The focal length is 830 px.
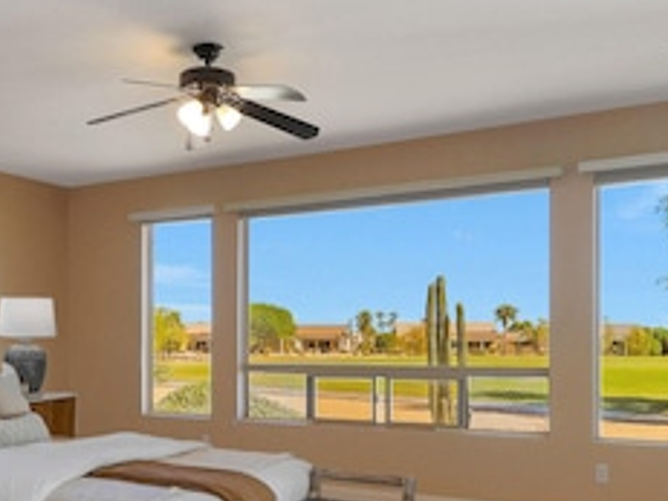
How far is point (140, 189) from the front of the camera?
6.90 meters

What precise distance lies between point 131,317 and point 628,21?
14.3ft

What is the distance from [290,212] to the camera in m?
6.46

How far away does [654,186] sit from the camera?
5535 mm

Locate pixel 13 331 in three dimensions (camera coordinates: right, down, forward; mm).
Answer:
(-2336, 582, 5692)

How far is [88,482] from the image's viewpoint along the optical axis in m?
3.04

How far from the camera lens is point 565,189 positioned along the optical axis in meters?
5.65

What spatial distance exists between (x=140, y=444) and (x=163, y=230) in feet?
10.9

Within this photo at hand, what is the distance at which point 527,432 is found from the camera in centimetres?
563

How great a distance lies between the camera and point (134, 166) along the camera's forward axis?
6515mm

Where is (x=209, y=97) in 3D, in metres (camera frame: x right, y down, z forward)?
(-0.59, -0.69, 3.87)

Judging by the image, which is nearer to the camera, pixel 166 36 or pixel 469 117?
pixel 166 36

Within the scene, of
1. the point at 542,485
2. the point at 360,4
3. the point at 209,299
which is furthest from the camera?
the point at 209,299

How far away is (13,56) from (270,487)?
2438mm

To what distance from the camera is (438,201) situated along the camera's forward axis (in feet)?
19.9

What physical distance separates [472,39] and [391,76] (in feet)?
1.95

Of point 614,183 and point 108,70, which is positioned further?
point 614,183

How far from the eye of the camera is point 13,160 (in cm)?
612

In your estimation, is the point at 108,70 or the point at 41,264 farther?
the point at 41,264

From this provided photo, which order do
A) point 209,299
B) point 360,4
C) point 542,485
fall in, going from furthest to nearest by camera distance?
point 209,299 > point 542,485 > point 360,4

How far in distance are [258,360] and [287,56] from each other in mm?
2900

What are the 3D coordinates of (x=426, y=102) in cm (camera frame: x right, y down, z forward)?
(50, -84, 520)

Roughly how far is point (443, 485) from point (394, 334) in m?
1.12
